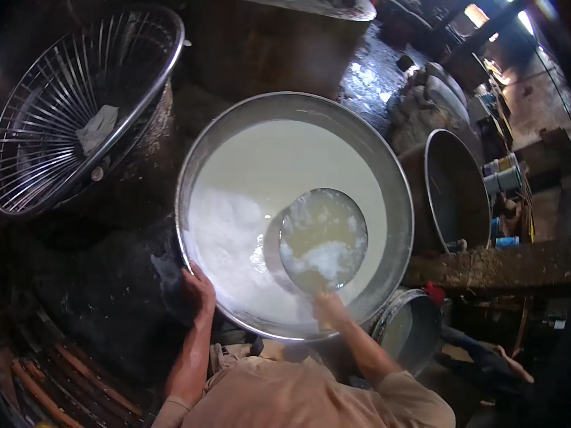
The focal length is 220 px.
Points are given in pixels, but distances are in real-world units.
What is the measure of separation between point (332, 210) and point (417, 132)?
148.0 cm

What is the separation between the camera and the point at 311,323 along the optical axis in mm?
729

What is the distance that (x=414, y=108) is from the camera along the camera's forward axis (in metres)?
1.56

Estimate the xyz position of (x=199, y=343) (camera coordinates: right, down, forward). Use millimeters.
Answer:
(-175, 267, 370)

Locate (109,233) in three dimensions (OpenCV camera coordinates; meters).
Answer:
(-1.050, 0.116, 1.002)

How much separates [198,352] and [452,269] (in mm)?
882

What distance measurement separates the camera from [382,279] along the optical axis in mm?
722

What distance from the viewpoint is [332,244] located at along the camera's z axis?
1.964ft

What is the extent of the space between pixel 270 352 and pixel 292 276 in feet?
0.67

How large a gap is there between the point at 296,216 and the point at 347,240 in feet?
0.57

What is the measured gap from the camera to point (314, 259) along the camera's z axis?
57.7 centimetres

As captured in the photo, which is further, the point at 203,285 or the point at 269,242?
the point at 269,242

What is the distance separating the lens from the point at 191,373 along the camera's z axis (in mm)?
310

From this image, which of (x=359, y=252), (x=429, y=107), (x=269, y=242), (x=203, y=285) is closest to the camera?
(x=203, y=285)

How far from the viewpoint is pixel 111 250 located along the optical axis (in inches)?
39.65

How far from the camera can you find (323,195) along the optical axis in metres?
0.60

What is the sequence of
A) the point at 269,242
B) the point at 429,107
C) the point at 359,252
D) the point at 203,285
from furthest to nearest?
the point at 429,107 > the point at 269,242 > the point at 359,252 > the point at 203,285

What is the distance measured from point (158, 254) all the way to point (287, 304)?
2.875ft

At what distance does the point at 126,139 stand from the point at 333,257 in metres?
0.67

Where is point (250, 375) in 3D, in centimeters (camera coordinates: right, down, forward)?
(-6.0, 28.7, 30.9)

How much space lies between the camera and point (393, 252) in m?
0.75

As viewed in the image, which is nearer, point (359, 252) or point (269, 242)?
point (359, 252)

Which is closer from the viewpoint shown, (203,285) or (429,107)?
(203,285)
